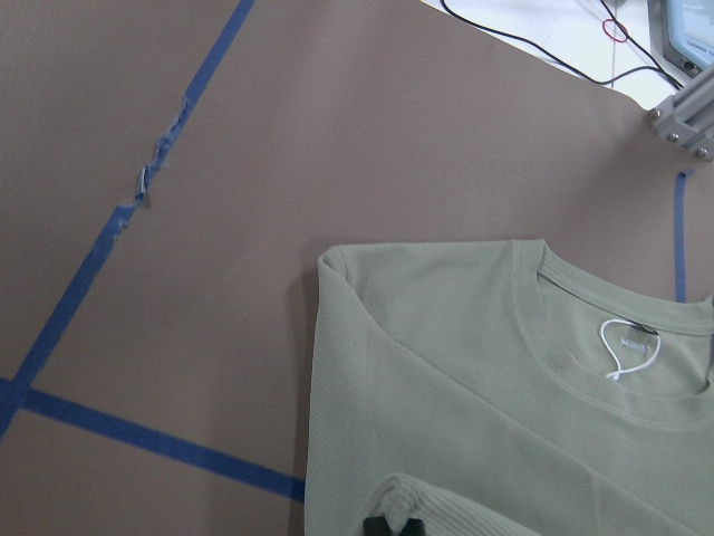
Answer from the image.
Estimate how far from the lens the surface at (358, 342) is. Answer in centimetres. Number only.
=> 31.4
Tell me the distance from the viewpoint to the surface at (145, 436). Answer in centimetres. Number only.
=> 26.2
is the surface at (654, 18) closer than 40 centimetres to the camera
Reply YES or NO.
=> NO
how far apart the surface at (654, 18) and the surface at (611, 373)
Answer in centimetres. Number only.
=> 64.9
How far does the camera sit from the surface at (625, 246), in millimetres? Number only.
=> 413
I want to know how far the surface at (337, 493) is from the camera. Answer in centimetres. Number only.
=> 27.5
